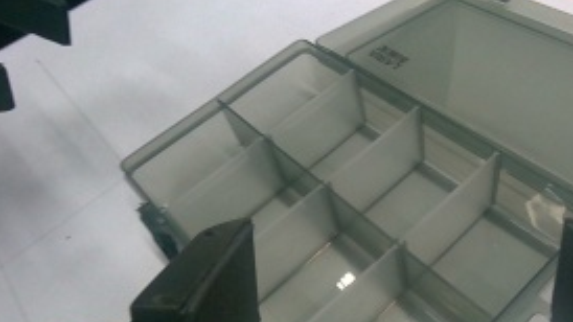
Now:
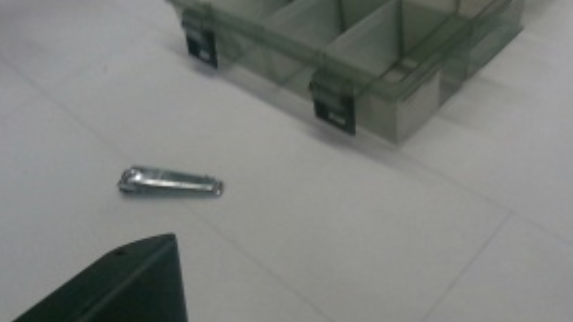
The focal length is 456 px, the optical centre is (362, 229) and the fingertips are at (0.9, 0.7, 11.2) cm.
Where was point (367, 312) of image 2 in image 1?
out of view
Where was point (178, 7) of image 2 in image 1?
[138, 193]
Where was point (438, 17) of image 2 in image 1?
[452, 291]
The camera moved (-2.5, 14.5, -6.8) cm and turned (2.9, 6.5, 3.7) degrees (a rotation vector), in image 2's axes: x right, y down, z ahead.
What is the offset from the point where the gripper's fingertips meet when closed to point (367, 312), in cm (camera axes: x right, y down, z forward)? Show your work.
Match in image 1: out of view, so can't triangulate
Estimated depth ≈ 19.4 cm
Right of the camera = (x − centre x) × depth / focal length = (367 − 362) × 19.4 / 456 = 0.2 cm
Down from the camera = (y − centre y) × depth / focal length = (312 − 229) × 19.4 / 456 = 3.5 cm
From the fingertips = (right, down, depth) − fingertips = (0.2, 3.5, 19.4) − (0.9, 0.7, 11.2) = (-0.7, 2.8, 8.2) cm
Would closing now pinch that exact spot? no
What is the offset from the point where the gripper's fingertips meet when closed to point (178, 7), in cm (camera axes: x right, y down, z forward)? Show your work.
Match in image 1: (138, 193)
Lens distortion: small
With the camera's turn undone = (138, 193) rotated by (-2.9, -6.5, -3.7) degrees = (69, 232)
Parallax in y = 232 − 7 = 225 px
Pixels from centre = 232 − 229 = 3 px
Depth = (focal length × move down − pixels from centre × move ahead) / parallax = (456 × 14.5 − 3 × (-6.8)) / 225 = (6612 − (-20.4)) / 225 = 6632.4 / 225 = 29.5 cm
Right of the camera ≈ -12.0 cm
Down from the camera ≈ -14.5 cm
From the fingertips = (right, down, depth) − fingertips = (-12.0, -14.5, 29.5) − (0.9, 0.7, 11.2) = (-12.9, -15.2, 18.3) cm
Would closing now pinch that exact spot? no
